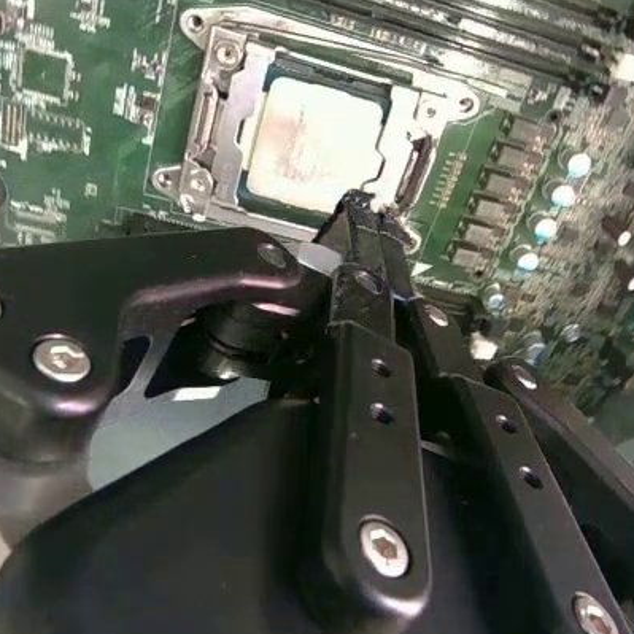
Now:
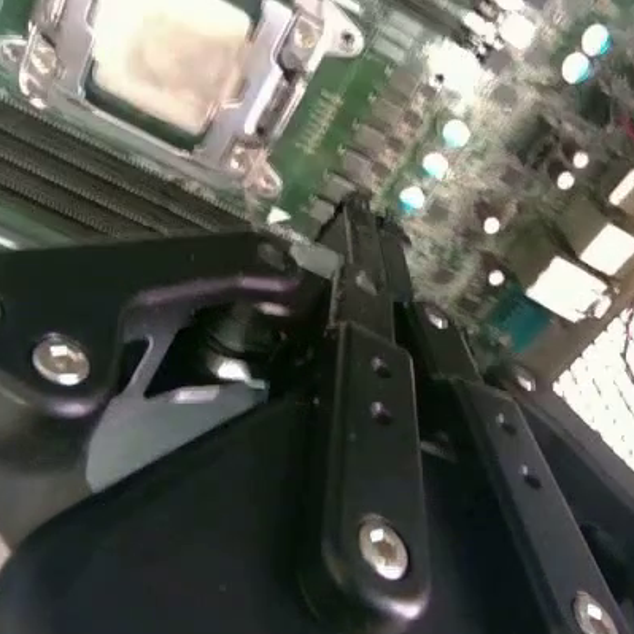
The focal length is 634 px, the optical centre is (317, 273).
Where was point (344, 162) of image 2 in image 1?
[476, 210]
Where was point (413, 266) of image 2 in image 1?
[549, 284]
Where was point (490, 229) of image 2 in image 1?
[622, 241]
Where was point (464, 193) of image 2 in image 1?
[590, 211]
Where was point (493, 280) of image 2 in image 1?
[632, 285]
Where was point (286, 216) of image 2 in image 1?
[427, 267]
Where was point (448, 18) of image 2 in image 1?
[556, 65]
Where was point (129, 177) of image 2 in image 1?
hidden
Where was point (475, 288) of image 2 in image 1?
[611, 293]
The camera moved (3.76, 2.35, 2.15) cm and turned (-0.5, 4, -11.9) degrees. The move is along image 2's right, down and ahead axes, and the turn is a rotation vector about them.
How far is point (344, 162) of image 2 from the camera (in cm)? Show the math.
In image 1: (476, 210)
Lens distortion: small
With the camera's turn undone = (476, 210) rotated by (0.5, -4, 11.9) degrees = (440, 235)
Shift in x = 440 - 344 = 96 px
Pixels from centre = 440 - 317 = 123 px
Depth = (focal length * move right - pixels from centre * move ahead) / shift = (634 * 3.76 - 123 * 2.15) / 96 = (2383.84 - 264.45) / 96 = 2119.39 / 96 = 22.1 cm
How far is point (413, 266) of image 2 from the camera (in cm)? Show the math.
In image 1: (549, 284)
Lens distortion: small
With the camera's turn undone = (549, 284) rotated by (0.5, -4, 11.9) degrees = (494, 320)
Shift in x = 494 - 413 = 81 px
Pixels from centre = 494 - 317 = 177 px
Depth = (focal length * move right - pixels from centre * move ahead) / shift = (634 * 3.76 - 177 * 2.15) / 81 = (2383.84 - 380.55) / 81 = 2003.29 / 81 = 24.7 cm
